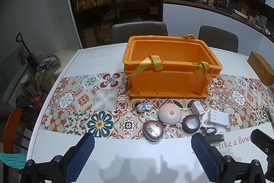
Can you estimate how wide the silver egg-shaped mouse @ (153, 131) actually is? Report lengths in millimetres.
56 millimetres.

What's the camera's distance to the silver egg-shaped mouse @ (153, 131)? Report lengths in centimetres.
30.1 centimetres.

